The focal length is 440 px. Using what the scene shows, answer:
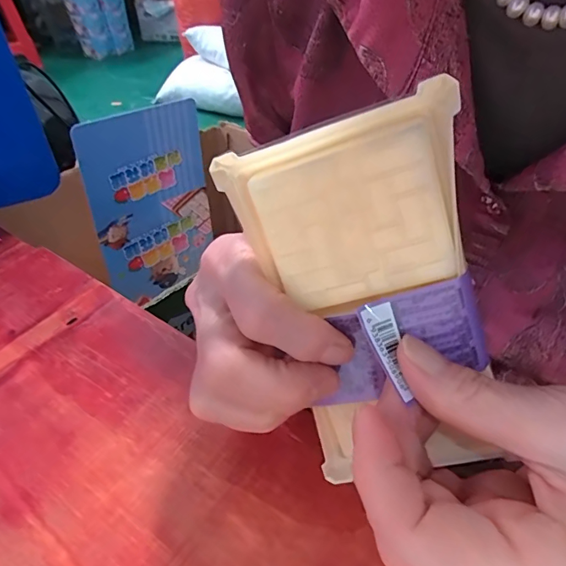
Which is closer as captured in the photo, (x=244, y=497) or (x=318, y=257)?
(x=318, y=257)

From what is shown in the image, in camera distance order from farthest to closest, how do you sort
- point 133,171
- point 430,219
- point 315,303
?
point 133,171 → point 315,303 → point 430,219

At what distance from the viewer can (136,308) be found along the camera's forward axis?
0.286 meters

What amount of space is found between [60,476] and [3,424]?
0.047 meters

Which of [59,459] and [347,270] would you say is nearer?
[347,270]

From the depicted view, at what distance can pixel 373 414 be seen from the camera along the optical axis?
0.428 feet

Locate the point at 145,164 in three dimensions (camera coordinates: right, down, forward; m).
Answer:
(-0.146, -0.125, 0.462)

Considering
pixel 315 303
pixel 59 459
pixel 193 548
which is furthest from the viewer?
pixel 59 459

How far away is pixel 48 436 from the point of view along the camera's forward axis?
22.1 centimetres

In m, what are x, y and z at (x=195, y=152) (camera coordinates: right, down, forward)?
(-0.101, -0.150, 0.503)

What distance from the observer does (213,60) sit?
2362mm

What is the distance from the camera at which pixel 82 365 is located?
0.829ft

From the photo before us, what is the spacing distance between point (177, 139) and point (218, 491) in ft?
1.258

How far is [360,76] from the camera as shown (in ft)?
0.833

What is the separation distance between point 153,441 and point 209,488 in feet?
0.125

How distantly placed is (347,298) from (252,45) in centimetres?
20.6

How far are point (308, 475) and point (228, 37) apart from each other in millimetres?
259

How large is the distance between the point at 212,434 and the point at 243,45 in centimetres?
23.5

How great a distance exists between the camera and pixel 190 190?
521mm

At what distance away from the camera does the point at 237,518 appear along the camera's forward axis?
19.2 centimetres

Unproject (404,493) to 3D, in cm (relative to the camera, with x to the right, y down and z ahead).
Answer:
(3.1, 5.4, 11.2)

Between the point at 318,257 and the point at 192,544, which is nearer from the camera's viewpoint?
the point at 318,257

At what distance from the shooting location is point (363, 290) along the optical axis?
0.504 feet
